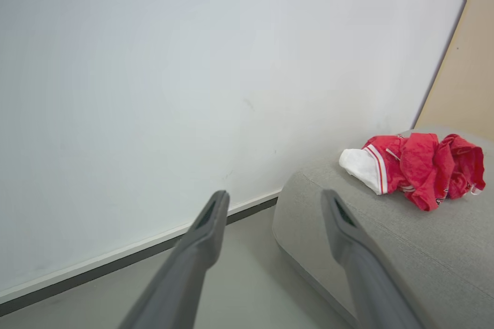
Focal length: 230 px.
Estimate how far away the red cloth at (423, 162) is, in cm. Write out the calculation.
Physical span ≈ 14.8 cm
Edge pixels: (421, 133), (427, 210)
Span in pixels = √((427 - 421)² + (210 - 133)²) = 77 px
Distance from the camera = focal length · physical span / span in pixels = 230 · 14.8 / 77 = 44.2 cm
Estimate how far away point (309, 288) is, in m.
0.65
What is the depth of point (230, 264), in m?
0.69
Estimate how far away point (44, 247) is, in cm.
48.4
